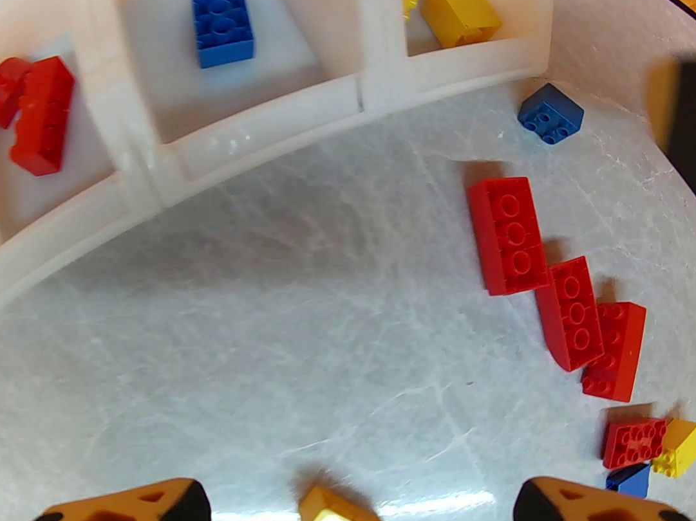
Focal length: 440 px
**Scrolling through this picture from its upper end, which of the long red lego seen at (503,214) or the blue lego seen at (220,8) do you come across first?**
the blue lego

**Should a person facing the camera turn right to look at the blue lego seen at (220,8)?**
yes

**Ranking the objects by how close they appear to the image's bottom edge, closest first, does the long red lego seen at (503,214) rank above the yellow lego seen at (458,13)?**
yes

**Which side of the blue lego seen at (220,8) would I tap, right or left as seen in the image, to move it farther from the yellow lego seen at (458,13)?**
right

